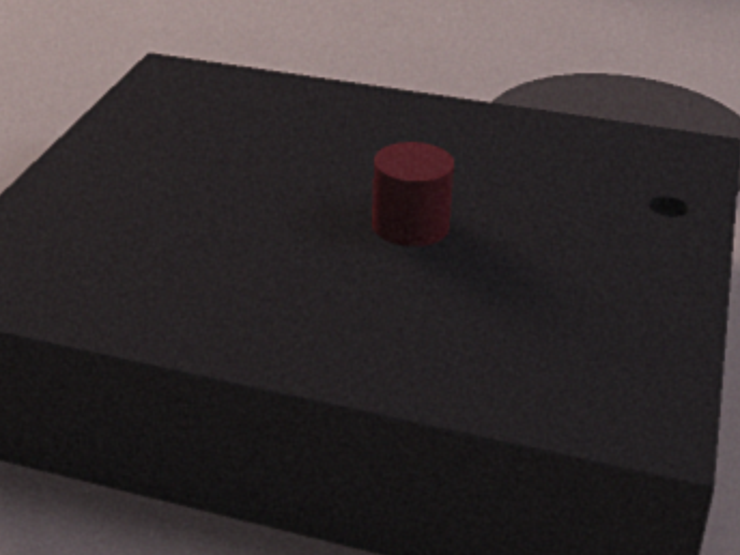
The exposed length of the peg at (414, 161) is 19mm.
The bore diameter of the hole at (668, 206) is 11mm.
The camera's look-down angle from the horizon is 34 degrees.
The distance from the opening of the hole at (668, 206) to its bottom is 5mm.
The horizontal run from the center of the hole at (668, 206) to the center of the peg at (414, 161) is 70mm.
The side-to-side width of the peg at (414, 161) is 20mm.
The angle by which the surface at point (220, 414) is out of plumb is 0 degrees.
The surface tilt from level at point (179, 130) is 0 degrees.
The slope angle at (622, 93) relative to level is 0 degrees.
